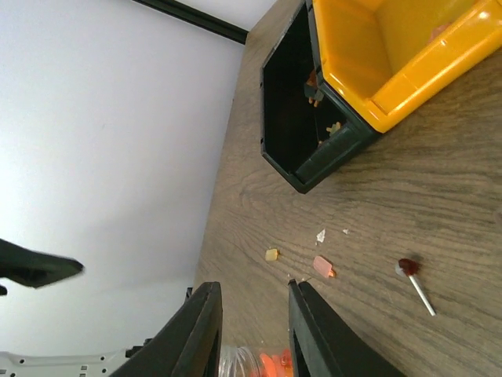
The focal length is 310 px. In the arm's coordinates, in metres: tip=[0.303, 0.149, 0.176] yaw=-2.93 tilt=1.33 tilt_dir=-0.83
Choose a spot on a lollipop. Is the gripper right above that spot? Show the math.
Lollipop: at (406, 267)
Where the gripper would land: right of the picture
Gap right in the picture ≈ -0.062 m
Gap up in the picture ≈ 0.050 m
Picture right, in the arm's axes = (cos(yaw), sin(yaw)) = (cos(-2.93), sin(-2.93)) = (-0.978, -0.210)
Picture up, in the arm's axes = (-sin(yaw), cos(yaw)) = (0.210, -0.978)
Move = gap right · picture right + gap up · picture up = -0.062 · (-0.978, -0.210) + 0.050 · (0.210, -0.978) = (0.071, -0.036) m
Goal = tip + move = (0.303, 0.149) + (0.071, -0.036) = (0.374, 0.113) m
Length of the move = √(0.071² + (-0.036)²) = 0.080 m
Lined up (within 0.02 m)? 0.080 ≥ 0.02, so no
